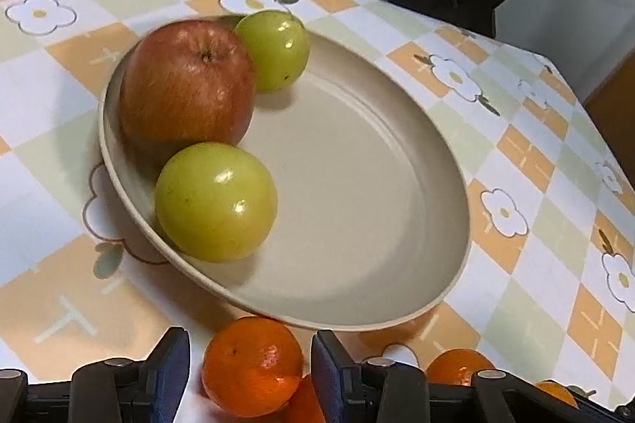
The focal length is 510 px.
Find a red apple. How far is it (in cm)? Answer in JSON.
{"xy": [188, 79], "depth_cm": 19.4}
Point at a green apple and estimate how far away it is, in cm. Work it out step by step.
Position in the image: (214, 192)
Edges: (158, 180), (272, 224)
Size in pixels = sqrt((272 - 158)^2 + (224 - 180)^2) = 122 px
Actual size: about 4.7 cm
Distance from the camera = focal length * actual size / size in pixels = 510 * 4.7 / 122 = 19.6 cm
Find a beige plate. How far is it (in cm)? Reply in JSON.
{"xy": [365, 247], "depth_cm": 24.6}
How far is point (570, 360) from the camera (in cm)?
25.5
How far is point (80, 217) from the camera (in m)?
0.207
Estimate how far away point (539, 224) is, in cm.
31.9
